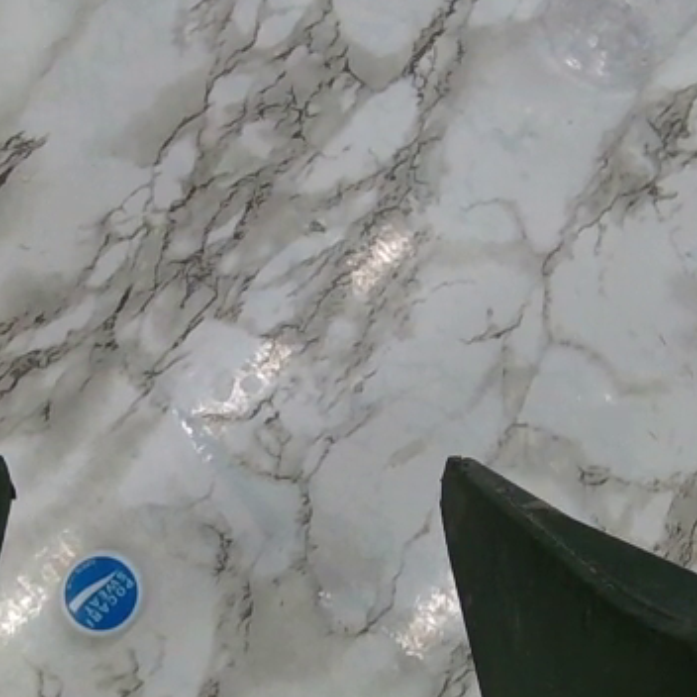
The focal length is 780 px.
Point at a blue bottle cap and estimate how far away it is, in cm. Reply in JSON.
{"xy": [101, 593], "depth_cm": 26.2}
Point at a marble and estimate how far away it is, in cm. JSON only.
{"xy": [230, 260], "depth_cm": 31.4}
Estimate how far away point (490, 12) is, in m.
0.362
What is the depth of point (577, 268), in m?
0.334
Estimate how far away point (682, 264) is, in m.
0.342
